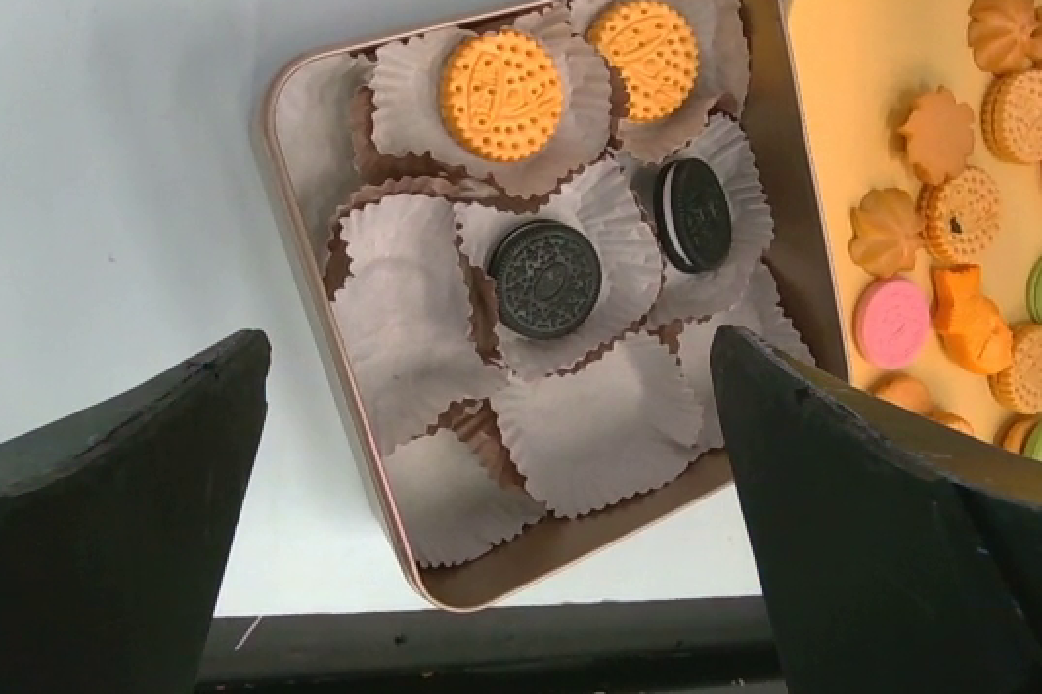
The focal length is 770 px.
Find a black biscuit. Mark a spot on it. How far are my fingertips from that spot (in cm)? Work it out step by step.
Where the fingertips would meet: at (487, 345), depth ~ 14.9 cm
Black biscuit: at (693, 208), depth ~ 29.4 cm
Ahead = object depth - fingertip depth = 29.4 - 14.9 = 14.5 cm
Right of the fingertips ~ 7.7 cm
Down from the fingertips ~ -3.5 cm
Distance = sqrt(ahead**2 + right**2 + down**2) = sqrt(14.5**2 + 7.7**2 + (-3.5)**2) = 16.8 cm
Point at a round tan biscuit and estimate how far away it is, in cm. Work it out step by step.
Position in the image: (644, 38)
Edges: (622, 1), (677, 106)
Size in pixels = sqrt((677 - 622)**2 + (106 - 1)**2) = 119 px
True size ~ 4.6 cm
Distance from the camera = focal length * true size / size in pixels = 770 * 4.6 / 119 = 29.8 cm
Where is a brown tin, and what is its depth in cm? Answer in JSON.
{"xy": [550, 546], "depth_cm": 27.0}
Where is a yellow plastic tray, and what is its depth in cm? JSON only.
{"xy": [878, 24], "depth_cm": 35.4}
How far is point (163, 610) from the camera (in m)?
0.10
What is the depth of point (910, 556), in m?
0.08
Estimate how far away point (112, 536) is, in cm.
8.9
